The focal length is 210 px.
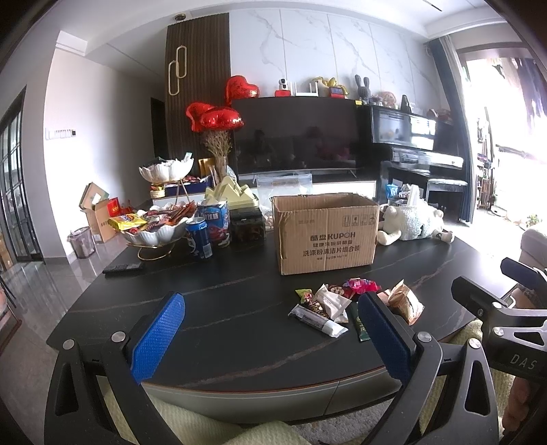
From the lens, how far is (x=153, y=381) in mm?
221

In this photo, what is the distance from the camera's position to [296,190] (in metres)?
0.731

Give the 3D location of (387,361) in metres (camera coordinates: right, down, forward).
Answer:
(0.052, 0.058, 0.070)

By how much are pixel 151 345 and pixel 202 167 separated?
6.199 ft

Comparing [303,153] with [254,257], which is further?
[303,153]

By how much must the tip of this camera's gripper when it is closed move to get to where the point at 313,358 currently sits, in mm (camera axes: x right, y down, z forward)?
(64, 153, 139)

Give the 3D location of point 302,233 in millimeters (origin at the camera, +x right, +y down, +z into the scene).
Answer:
(63, 1, 423)

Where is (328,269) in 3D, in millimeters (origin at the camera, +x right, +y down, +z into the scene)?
(134, 87, 475)

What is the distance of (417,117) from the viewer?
154.7 cm

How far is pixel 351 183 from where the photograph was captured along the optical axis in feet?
5.431

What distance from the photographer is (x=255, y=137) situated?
1.728 meters

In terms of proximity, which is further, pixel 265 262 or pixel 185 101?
pixel 185 101

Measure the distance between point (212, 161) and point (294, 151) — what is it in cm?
75.0

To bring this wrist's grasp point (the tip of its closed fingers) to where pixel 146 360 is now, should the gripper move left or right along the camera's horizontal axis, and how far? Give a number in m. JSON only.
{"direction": "left", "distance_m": 0.052}

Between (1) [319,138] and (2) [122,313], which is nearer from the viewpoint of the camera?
(2) [122,313]

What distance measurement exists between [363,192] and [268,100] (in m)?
1.169

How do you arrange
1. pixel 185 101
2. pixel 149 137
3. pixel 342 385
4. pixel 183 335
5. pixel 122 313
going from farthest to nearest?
1. pixel 149 137
2. pixel 185 101
3. pixel 122 313
4. pixel 183 335
5. pixel 342 385

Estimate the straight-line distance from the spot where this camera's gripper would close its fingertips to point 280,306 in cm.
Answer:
27.3

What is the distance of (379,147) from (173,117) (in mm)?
1923

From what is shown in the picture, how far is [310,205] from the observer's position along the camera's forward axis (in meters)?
0.548

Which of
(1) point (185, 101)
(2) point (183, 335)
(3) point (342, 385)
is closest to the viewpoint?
(3) point (342, 385)

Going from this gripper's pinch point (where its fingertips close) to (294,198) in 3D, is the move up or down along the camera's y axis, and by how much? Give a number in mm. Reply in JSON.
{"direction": "up", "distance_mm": 123}

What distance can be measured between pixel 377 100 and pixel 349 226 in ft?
6.555

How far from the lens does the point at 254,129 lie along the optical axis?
5.567 feet

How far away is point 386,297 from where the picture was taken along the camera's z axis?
1.168 feet

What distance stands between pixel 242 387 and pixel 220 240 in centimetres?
44.3

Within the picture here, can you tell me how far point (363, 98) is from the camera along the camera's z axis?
5.327 feet
